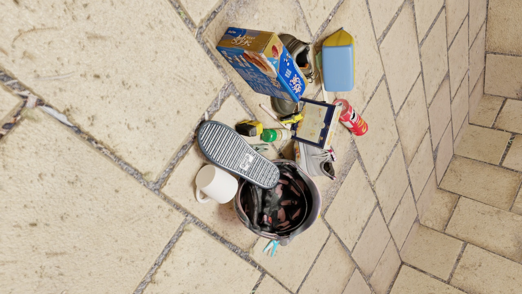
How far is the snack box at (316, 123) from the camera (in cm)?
120.7
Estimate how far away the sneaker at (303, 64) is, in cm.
108.6
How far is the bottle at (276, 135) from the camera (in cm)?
116.4
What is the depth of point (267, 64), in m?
0.914
